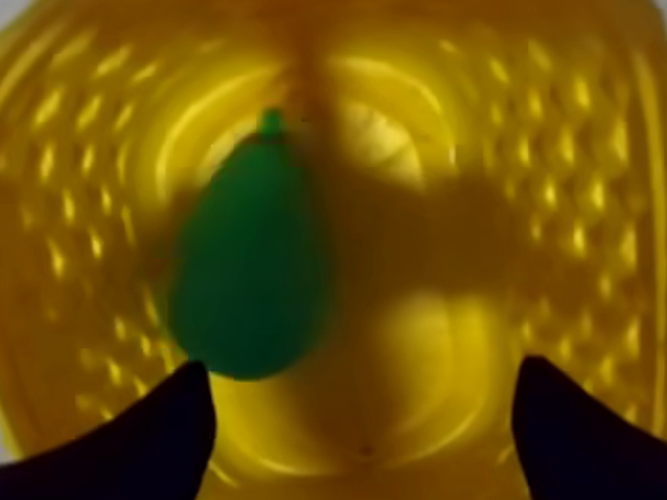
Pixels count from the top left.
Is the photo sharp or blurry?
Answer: Blurry and out of focus
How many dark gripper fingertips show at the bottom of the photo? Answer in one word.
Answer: Two
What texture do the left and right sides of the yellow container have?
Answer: They have a pattern of small, shiny, repeated bumps or dimples.
How far would I have to move to get from the spot at pixel (x=441, y=439) to the spot at pixel (x=415, y=21) in a straight line? I need it in cm.
Answer: 17.6 cm
So is the spot at pixel (x=371, y=156) further from the camera than 10 cm, would you say? Answer yes or no.
Answer: Yes
What distance separates the green pear seen at (x=251, y=269) from the camera? I need it in cm.
Answer: 19.0 cm
Guess how far the spot at pixel (x=415, y=21) is from the lens. I need it in cm.
Answer: 18.8 cm
